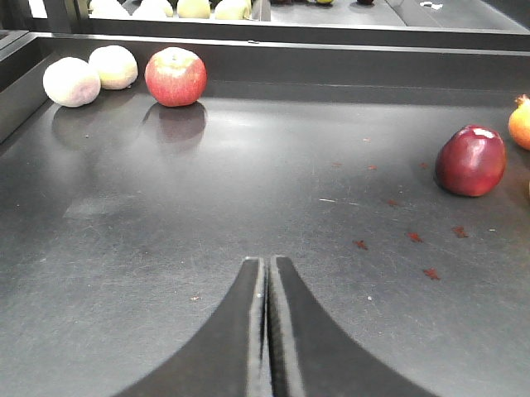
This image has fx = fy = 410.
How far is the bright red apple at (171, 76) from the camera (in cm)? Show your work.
True size ≈ 9.9 cm
Edge pixels: (145, 76), (206, 76)
Size in the image = 206 - 145 = 61 px
Distance = focal length · true size / size in the image = 410 · 9.9 / 61 = 66.5 cm
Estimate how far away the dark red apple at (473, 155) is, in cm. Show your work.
True size ≈ 8.7 cm
Edge pixels: (460, 195), (483, 126)
Size in the image = √((483 - 460)² + (195 - 126)²) = 73 px
Distance = focal length · true size / size in the image = 410 · 8.7 / 73 = 48.9 cm
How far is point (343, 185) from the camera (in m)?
0.54
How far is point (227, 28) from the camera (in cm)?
85.9
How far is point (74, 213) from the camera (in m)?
0.48
